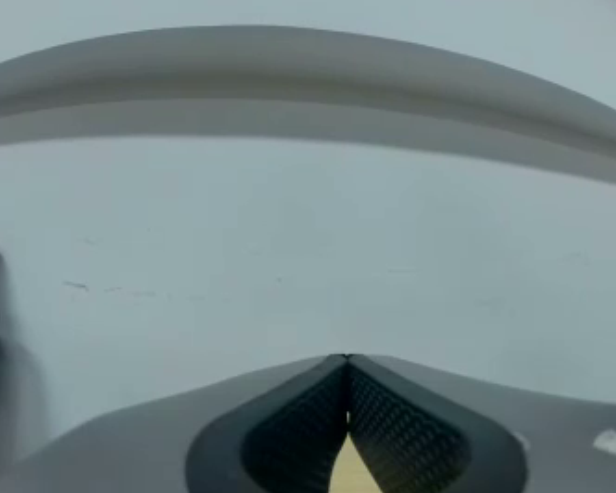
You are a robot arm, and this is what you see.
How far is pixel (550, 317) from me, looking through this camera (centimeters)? 56.5 centimeters
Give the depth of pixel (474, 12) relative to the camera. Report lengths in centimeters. 46.9 centimeters
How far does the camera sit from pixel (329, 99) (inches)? 24.3 inches
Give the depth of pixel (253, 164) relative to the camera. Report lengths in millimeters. 600 millimeters
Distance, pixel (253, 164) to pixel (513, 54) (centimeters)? 66.1 centimeters
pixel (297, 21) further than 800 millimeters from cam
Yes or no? no
